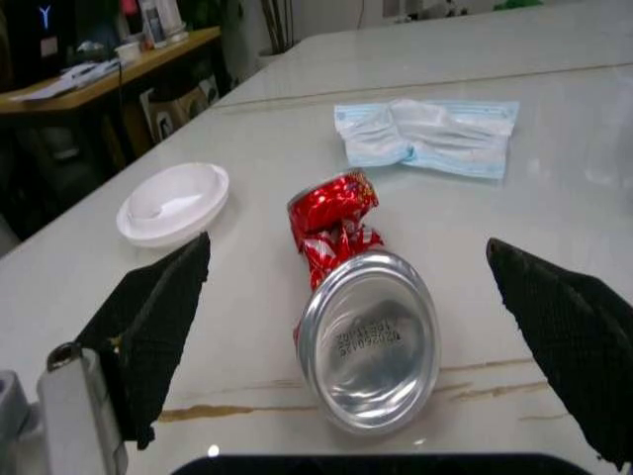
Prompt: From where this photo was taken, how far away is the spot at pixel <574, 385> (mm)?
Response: Roughly 79 mm

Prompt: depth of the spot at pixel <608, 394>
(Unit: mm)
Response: Roughly 71 mm

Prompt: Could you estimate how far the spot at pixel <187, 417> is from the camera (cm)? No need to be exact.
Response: Roughly 15 cm

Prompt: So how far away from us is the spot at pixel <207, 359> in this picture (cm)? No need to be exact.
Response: Roughly 18 cm

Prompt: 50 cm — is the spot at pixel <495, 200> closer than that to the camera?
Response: Yes

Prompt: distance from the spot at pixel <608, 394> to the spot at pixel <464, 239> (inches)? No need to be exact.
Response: Roughly 5 in

